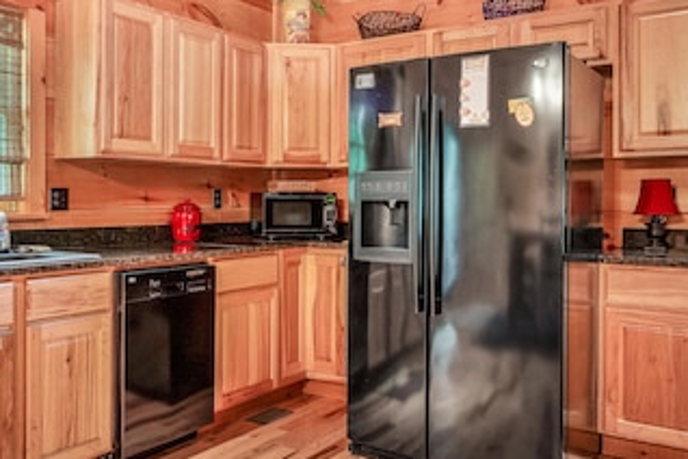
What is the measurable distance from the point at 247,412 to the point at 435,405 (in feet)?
3.90

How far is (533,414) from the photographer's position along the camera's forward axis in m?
3.01

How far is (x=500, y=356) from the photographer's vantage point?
3051mm

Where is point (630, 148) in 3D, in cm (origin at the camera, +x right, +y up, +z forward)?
(131, 38, 363)

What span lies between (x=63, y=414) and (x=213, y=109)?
186 centimetres

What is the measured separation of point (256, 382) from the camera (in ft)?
12.4

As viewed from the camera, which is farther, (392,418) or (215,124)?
(215,124)

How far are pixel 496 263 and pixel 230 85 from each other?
1.83 metres

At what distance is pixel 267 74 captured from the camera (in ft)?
14.2

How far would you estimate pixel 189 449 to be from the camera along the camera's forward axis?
3320 millimetres

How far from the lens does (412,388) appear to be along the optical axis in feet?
10.6

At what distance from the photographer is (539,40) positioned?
12.6 ft

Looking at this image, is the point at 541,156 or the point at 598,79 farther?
the point at 598,79

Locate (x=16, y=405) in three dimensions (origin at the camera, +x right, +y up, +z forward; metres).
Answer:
(-1.20, -0.65, 2.50)

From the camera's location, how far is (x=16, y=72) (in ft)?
10.3

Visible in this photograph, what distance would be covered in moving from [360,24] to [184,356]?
7.65 ft

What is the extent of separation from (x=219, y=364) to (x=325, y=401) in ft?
3.07

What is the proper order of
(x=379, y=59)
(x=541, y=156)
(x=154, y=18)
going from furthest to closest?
1. (x=379, y=59)
2. (x=154, y=18)
3. (x=541, y=156)

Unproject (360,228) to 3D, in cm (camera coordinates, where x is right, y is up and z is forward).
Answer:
(6, 1, 332)

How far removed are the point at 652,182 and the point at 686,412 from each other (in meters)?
1.11

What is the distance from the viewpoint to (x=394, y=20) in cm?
432

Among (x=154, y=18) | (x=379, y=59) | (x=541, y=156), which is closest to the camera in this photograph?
(x=541, y=156)
